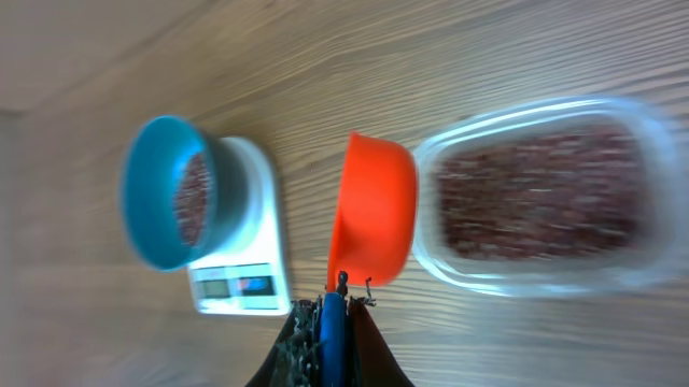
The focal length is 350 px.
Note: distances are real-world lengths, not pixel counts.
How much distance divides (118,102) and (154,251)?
366mm

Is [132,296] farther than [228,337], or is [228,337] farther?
[132,296]

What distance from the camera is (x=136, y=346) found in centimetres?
57.2

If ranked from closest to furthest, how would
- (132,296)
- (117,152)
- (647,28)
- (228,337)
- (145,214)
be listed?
(647,28)
(145,214)
(228,337)
(132,296)
(117,152)

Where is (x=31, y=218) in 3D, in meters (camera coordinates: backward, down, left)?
(-0.804, 0.062, 0.720)

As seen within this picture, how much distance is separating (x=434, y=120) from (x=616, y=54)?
0.469 feet

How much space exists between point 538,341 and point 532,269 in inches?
2.82

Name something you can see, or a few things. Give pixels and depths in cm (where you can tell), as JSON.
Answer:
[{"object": "clear plastic tub", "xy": [538, 273]}, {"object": "orange scoop", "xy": [370, 210]}, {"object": "bowl", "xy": [145, 215], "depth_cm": 43.0}]

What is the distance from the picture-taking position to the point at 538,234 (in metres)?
0.257

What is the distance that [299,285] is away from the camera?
40.5 cm

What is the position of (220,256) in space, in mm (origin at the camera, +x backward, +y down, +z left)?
(-441, 82, 154)

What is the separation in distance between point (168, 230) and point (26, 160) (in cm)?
68.0

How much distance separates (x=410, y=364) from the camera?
1.098 feet

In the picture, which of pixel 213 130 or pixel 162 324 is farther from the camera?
pixel 162 324

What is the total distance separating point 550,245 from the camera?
0.254 m

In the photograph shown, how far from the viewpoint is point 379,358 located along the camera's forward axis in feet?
0.207

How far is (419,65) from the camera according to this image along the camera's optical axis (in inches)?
13.37

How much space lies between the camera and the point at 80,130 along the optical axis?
2.290ft
